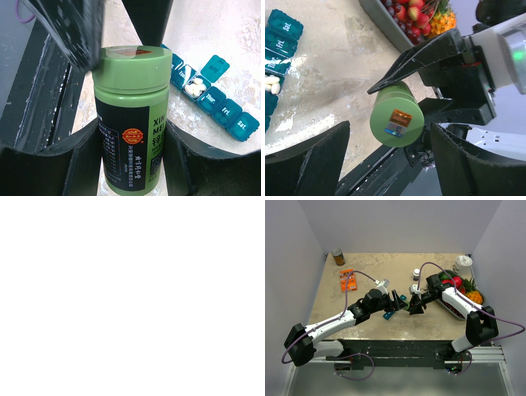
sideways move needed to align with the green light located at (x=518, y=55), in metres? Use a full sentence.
Seen from the wrist camera, the green light located at (x=518, y=55) is offset from the fingertips by 0.08 meters right.
